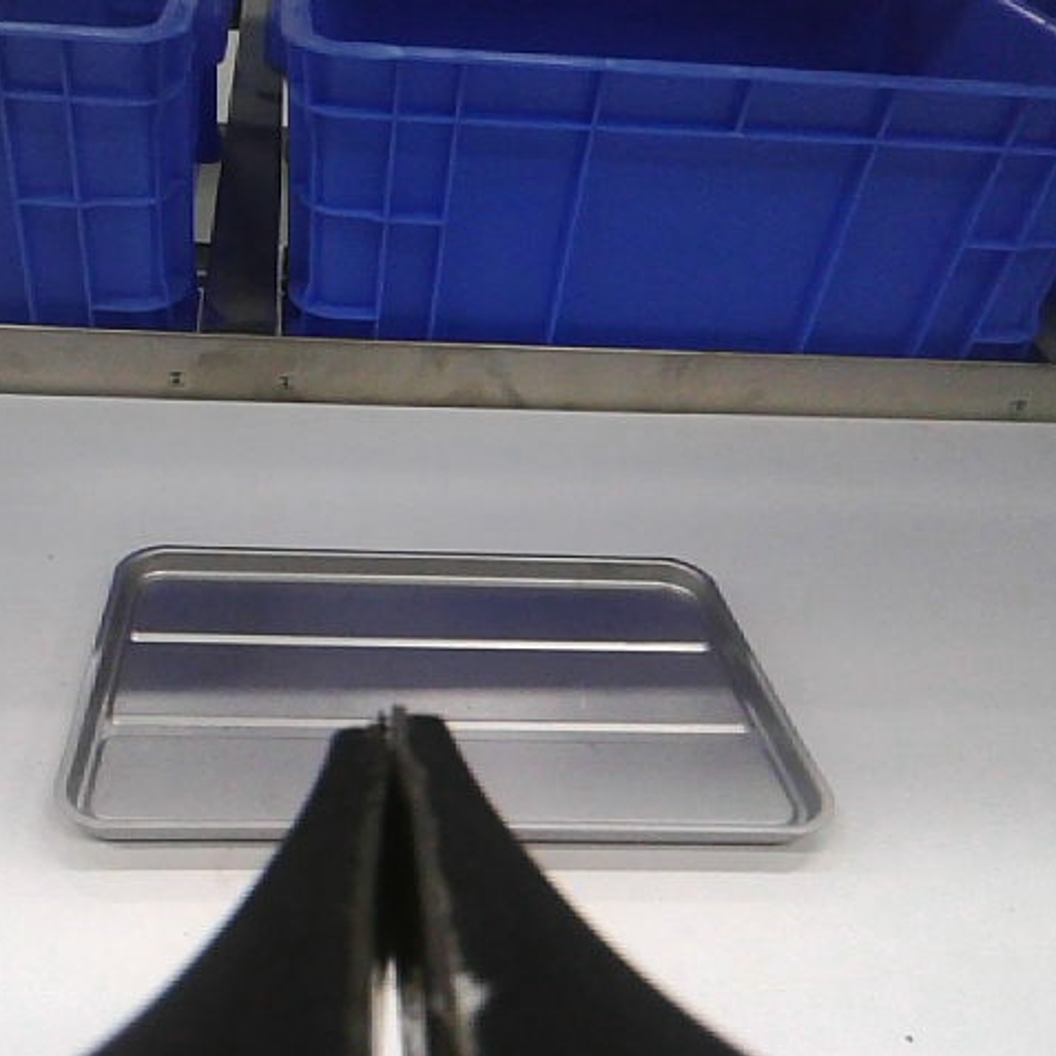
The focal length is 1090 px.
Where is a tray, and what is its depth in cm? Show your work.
Pixel: (607, 702)
Edge pixels: (85, 693), (774, 697)
Span in the image = √((774 - 85)² + (697 - 693)²) = 689 px
Real span ≈ 23.8 cm
Distance = focal length · real span / span in the image = 1090 · 23.8 / 689 = 37.7 cm
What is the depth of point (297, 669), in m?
0.390
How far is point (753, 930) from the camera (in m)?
0.311
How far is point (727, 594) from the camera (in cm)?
45.3
